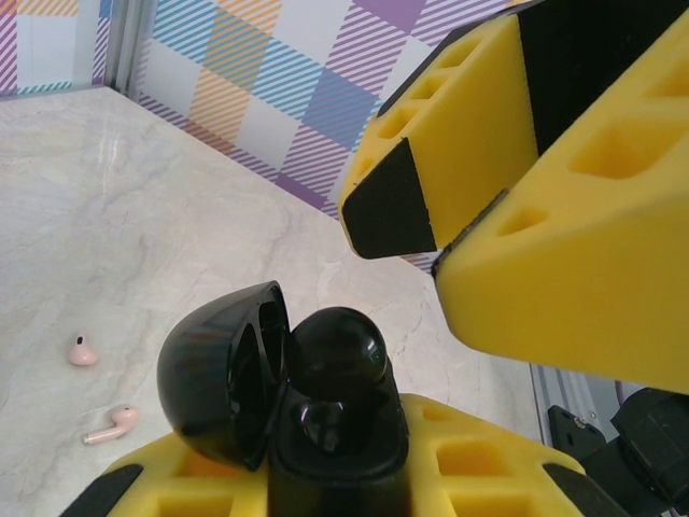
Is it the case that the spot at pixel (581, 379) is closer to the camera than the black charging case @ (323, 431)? No.
